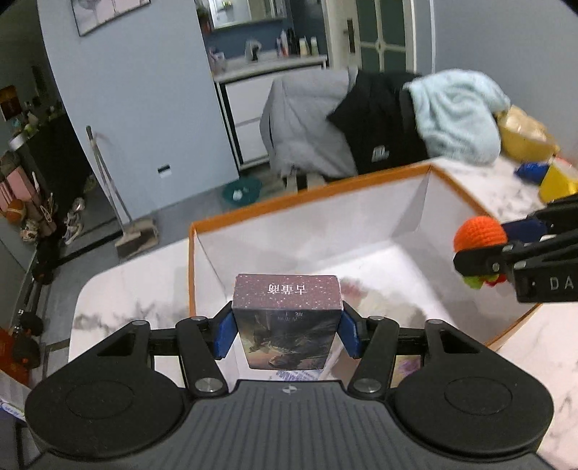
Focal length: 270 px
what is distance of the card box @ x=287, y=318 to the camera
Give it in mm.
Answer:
125 millimetres
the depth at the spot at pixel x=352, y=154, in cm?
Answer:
78.0 centimetres
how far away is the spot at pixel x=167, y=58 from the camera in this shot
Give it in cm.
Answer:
114.2 centimetres
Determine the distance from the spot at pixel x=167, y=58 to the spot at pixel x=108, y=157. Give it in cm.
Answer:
70.0 centimetres
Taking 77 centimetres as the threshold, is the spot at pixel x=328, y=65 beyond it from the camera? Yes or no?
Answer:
yes
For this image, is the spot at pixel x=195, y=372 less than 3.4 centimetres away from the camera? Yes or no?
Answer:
no
